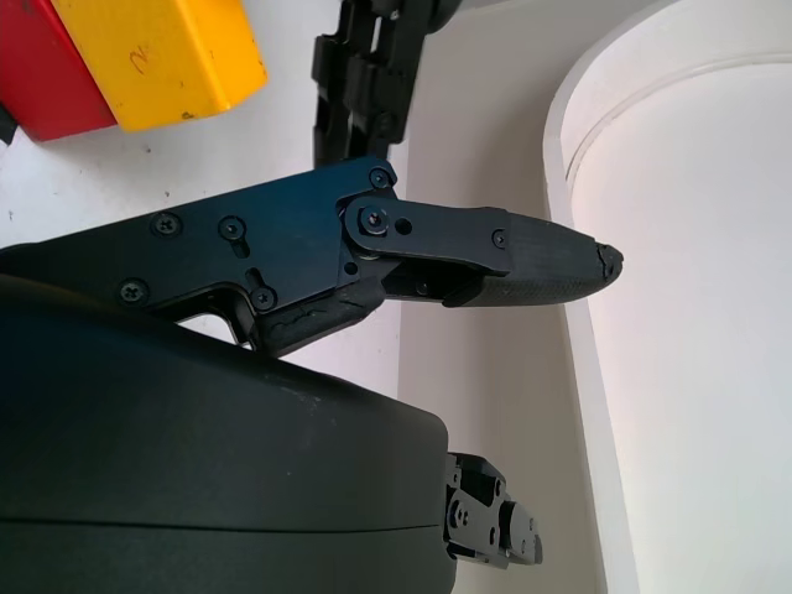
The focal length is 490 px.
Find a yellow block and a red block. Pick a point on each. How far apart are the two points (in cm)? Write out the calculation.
Yellow block: at (166, 61), depth ≈ 17.2 cm
Red block: at (51, 93), depth ≈ 18.8 cm
Gap across the image ≈ 5.3 cm
Depth gap = 18.8 - 17.2 = 1.6 cm
Straight-line distance = √(gap across the image² + depth gap²) = √(5.3² + 1.6²) = 5.5 cm
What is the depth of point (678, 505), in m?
0.663
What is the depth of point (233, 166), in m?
0.359
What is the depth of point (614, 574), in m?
0.512
